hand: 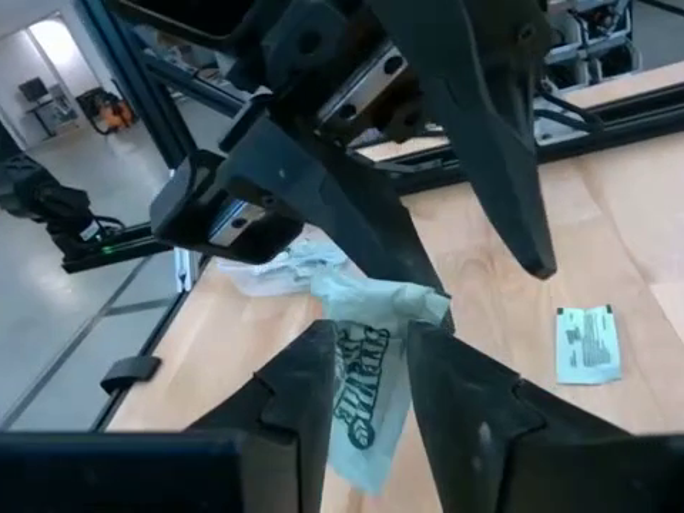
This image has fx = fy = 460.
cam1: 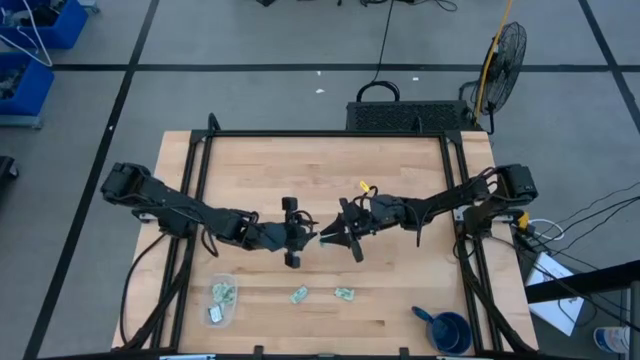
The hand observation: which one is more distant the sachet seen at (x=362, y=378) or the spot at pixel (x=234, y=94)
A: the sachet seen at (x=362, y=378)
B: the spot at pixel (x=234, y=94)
B
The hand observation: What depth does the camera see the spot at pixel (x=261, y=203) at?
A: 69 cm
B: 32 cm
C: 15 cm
C
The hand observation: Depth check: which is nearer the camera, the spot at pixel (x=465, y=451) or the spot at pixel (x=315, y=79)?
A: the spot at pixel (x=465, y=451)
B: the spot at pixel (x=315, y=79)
A
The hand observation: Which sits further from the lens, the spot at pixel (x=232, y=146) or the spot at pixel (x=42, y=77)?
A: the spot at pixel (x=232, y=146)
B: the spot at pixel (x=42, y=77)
B
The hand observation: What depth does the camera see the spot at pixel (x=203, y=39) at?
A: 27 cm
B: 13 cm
B
